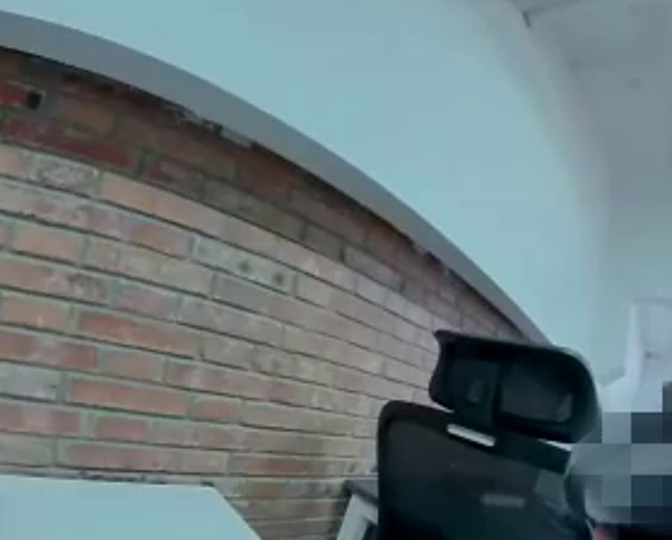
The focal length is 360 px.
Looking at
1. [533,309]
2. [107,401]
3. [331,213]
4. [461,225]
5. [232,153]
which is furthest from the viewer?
[533,309]

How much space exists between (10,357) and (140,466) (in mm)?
312

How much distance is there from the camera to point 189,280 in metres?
0.64

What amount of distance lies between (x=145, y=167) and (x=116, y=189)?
68mm

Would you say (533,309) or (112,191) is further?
(533,309)

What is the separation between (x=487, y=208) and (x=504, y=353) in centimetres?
65.5

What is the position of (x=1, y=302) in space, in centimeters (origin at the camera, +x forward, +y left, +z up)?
(41.2, 49.6, -0.9)

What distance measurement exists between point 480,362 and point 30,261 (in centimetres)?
77.6

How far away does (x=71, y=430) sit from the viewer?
453 mm

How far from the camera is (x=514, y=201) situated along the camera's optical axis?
4.356 ft

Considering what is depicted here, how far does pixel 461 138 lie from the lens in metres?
1.08

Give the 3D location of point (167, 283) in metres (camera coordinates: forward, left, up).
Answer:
(0.612, 0.292, -0.011)

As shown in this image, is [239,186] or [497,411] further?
[239,186]

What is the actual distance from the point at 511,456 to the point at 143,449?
657 mm

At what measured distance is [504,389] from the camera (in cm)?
61.1

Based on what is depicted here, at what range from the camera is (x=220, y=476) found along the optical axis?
644 millimetres

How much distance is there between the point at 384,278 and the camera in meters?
1.03

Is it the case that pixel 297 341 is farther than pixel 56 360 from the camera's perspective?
Yes

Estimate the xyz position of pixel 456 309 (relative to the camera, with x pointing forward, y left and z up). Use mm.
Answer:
(1294, -409, -120)

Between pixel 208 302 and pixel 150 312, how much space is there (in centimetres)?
11.5

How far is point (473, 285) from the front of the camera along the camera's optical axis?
4.203ft

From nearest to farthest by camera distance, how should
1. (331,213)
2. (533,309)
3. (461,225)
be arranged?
(331,213)
(461,225)
(533,309)

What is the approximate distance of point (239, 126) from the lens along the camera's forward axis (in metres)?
0.67
